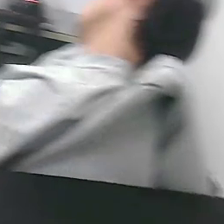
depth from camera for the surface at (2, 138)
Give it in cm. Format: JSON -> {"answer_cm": 60.2}
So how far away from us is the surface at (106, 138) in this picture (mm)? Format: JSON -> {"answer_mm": 627}
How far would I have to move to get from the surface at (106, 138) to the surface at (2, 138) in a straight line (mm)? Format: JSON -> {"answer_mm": 162}
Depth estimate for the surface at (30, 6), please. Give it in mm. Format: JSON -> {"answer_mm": 1378}
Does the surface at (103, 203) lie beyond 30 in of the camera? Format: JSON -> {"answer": false}
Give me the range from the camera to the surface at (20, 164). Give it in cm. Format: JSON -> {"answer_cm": 60.7}
